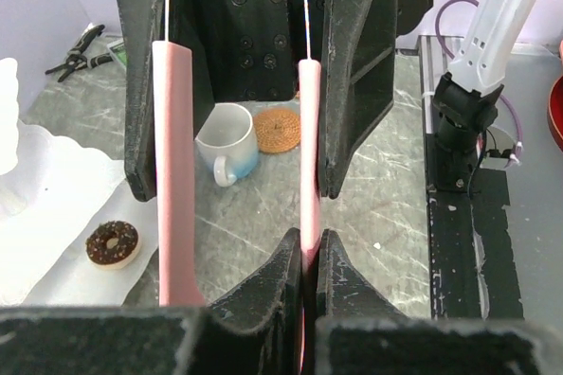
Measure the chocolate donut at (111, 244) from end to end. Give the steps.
Physical span ≈ 6.9 cm
Edge pixels: (86, 244), (139, 244)
Span in the image = 139 − 86 = 53 px
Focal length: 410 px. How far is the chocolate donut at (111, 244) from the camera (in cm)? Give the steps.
Distance = focal length × physical span / span in the image = 410 × 6.9 / 53 = 53.4 cm
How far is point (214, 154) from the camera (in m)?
0.576
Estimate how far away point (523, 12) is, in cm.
45.9
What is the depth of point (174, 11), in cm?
12.9
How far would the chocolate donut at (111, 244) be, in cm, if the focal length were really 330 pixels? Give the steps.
Distance = focal length × physical span / span in the image = 330 × 6.9 / 53 = 43.0 cm
